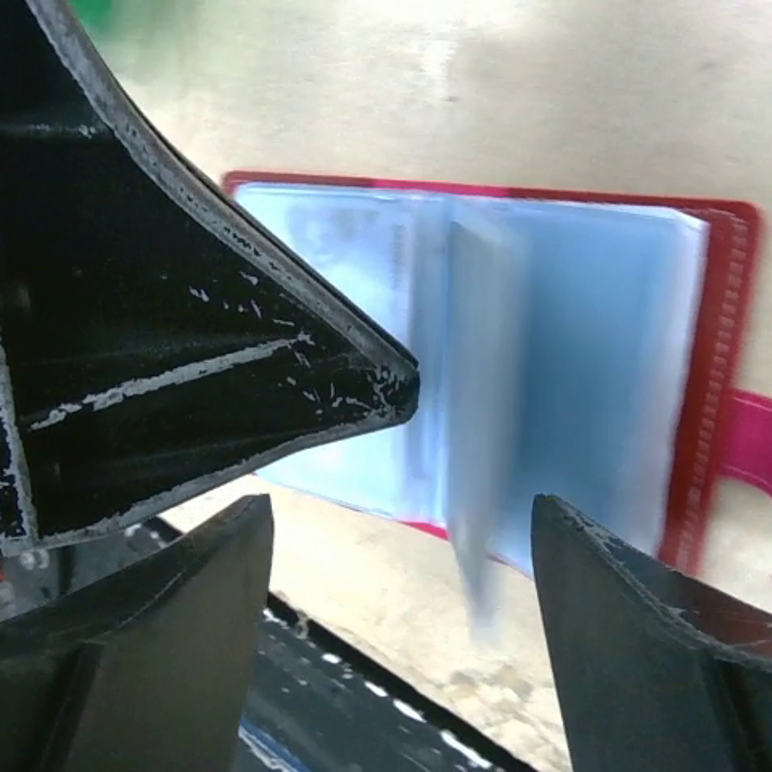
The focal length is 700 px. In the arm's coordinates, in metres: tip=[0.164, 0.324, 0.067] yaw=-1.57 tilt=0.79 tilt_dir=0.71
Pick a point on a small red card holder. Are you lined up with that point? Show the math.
Small red card holder: at (747, 438)
Going straight down, the gripper lands at: (504, 453)
Error right in the image ≈ 0.059 m
Error up in the image ≈ 0.013 m
Image right, in the arm's axes = (cos(yaw), sin(yaw)) = (cos(-1.57), sin(-1.57)) = (0.001, -1.000)
Image up, in the arm's axes = (-sin(yaw), cos(yaw)) = (1.000, 0.001)
Move = error right × image right + error up × image up = 0.059 × (0.001, -1.000) + 0.013 × (1.000, 0.001) = (0.013, -0.059) m
Target = tip + move = (0.164, 0.324) + (0.013, -0.059) = (0.177, 0.265) m
Length of the move = √(0.013² + (-0.059)²) = 0.060 m
Lined up (within 0.02 m)? 0.060 ≥ 0.02, so no
